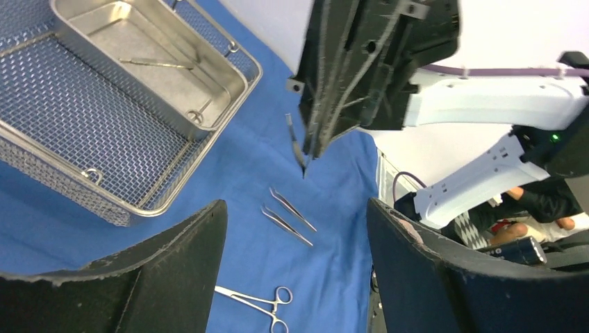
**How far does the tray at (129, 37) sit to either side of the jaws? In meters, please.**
0.249 m to the left

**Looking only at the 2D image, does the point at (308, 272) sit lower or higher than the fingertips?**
lower

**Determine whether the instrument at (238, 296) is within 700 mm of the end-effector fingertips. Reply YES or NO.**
YES

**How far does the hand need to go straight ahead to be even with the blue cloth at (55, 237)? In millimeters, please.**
51 mm

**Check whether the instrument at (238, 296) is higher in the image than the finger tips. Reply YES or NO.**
NO

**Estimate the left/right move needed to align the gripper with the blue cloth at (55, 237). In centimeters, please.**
23.4 cm to the left

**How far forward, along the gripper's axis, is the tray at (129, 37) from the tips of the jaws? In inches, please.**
13.9 in

